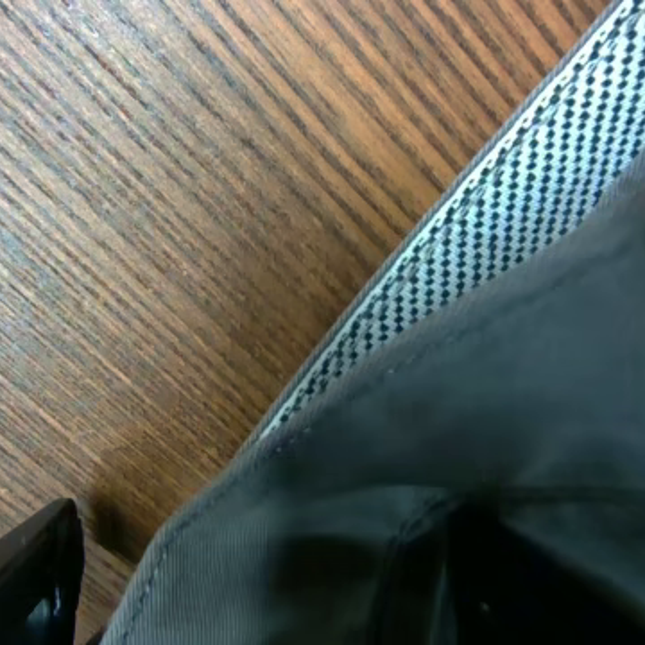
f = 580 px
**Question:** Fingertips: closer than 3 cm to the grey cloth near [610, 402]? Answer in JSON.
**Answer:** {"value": false}

